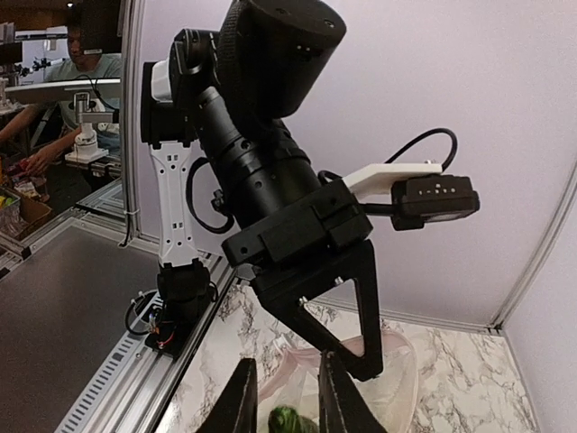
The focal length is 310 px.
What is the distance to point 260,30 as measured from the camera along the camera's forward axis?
122mm

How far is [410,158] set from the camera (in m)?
0.571

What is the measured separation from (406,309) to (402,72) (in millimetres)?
552

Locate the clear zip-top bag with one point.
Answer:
[397,362]

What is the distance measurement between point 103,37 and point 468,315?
3.993 ft

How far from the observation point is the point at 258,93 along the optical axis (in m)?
0.149

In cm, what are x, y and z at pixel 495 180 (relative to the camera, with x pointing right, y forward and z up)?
(45.6, 55.2, 7.1)

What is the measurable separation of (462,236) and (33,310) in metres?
0.936

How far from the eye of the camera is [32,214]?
1.058 metres

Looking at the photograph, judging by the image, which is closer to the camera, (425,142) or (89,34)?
(425,142)

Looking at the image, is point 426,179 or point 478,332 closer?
point 426,179

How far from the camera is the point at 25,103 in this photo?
0.660 m

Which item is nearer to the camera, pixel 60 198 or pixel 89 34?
pixel 89 34

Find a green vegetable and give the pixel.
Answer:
(287, 420)

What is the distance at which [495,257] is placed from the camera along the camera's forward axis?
619 mm

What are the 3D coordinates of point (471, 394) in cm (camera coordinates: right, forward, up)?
(37.7, 46.5, -35.7)

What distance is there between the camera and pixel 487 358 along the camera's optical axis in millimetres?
550

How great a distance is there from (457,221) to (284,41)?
621mm

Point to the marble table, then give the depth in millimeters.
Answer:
(469, 392), 469 millimeters

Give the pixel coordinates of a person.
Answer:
(85, 64)

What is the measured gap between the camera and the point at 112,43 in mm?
659
